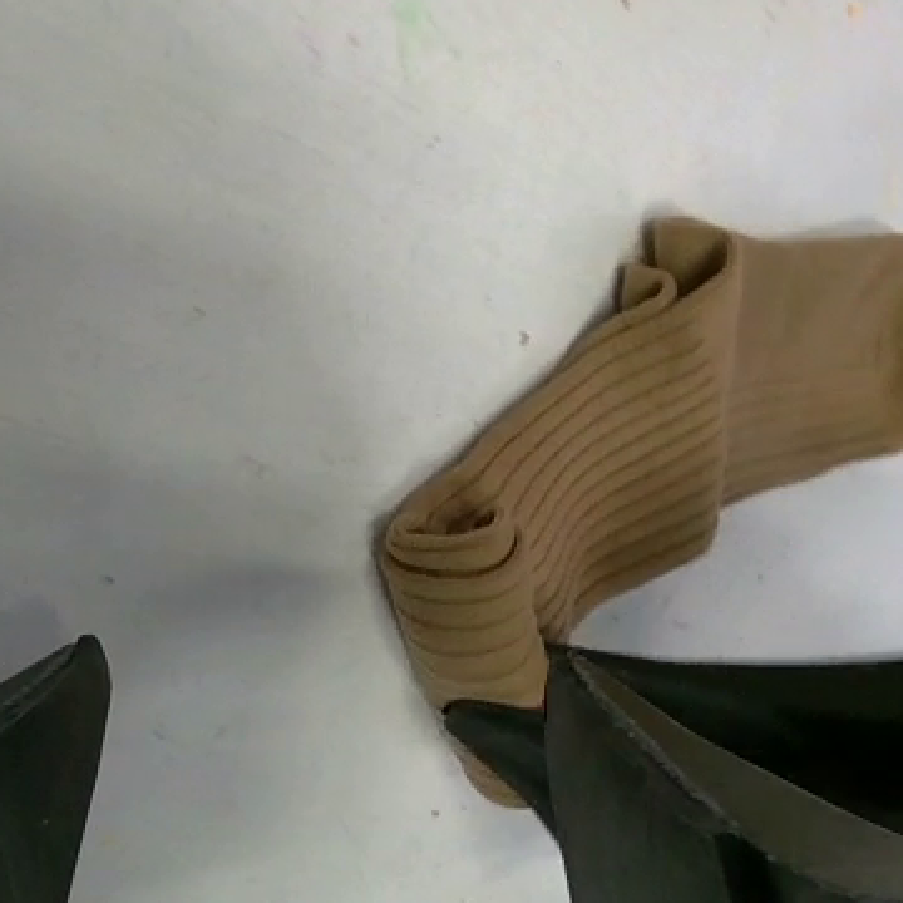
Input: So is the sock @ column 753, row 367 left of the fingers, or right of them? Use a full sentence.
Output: To line up with the sock @ column 753, row 367, the gripper must shift right.
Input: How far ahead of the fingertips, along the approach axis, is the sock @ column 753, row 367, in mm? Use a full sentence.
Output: The approach depth from the fingertips to the sock @ column 753, row 367 is about 143 mm.
